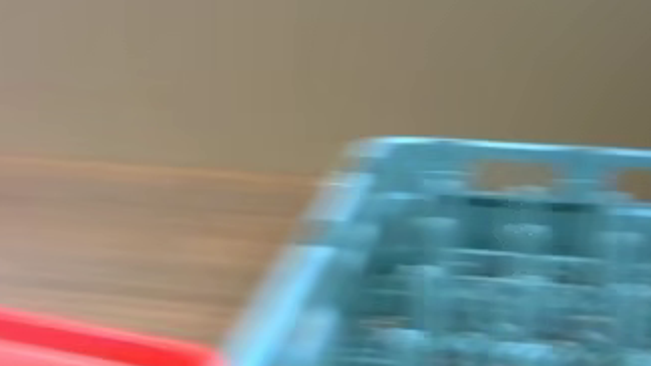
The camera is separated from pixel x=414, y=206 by 18.7 in.
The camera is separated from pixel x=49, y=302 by 19.3 in.
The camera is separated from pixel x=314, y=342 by 12.4 in.
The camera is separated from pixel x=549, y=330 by 15.3 in.
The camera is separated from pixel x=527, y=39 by 21.4 in.
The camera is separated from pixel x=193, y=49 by 25.6 in.
